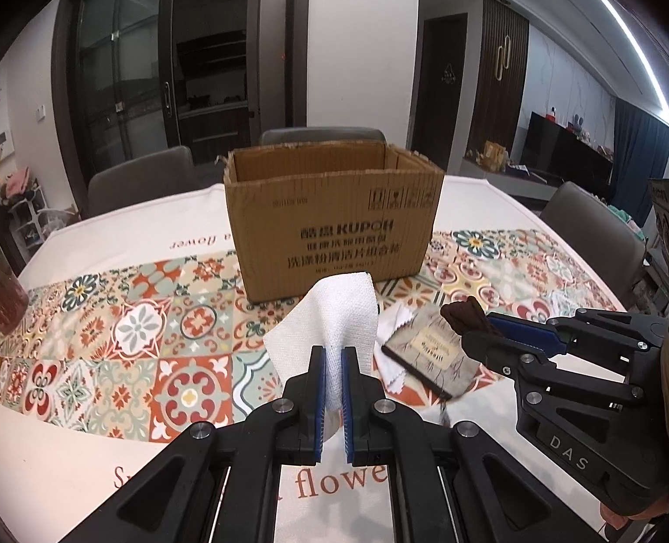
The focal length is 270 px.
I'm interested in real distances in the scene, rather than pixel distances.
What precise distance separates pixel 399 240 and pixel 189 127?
11.226 feet

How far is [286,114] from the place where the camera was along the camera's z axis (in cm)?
132.8

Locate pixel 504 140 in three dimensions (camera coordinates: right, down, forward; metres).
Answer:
(1.836, -1.453, 2.237)

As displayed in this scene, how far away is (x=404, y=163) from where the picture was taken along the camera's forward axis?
13.61 inches

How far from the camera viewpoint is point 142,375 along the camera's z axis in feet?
0.734

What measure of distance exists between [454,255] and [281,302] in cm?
28.4

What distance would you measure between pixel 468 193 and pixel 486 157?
206.3cm

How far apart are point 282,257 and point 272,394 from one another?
138mm

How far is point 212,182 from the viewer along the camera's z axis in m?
2.451

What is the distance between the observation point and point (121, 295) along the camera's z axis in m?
0.313

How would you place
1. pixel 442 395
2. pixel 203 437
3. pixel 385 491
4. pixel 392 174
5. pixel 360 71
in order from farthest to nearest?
pixel 360 71
pixel 392 174
pixel 442 395
pixel 385 491
pixel 203 437

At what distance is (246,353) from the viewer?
26.0 centimetres

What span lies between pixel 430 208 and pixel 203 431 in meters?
0.300

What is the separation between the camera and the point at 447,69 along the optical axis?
2.246 meters

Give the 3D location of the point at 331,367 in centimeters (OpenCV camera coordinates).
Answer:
(-0.1, 4.5, 12.1)

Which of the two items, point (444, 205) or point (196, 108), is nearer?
point (444, 205)

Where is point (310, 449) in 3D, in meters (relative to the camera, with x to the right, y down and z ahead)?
(-0.007, 0.050, 0.063)

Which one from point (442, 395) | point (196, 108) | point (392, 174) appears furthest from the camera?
point (196, 108)

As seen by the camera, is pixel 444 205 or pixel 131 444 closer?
pixel 131 444

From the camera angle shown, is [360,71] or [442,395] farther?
[360,71]

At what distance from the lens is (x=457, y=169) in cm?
253.4

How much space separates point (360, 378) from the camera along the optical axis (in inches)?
3.63

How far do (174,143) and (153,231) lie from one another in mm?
1150
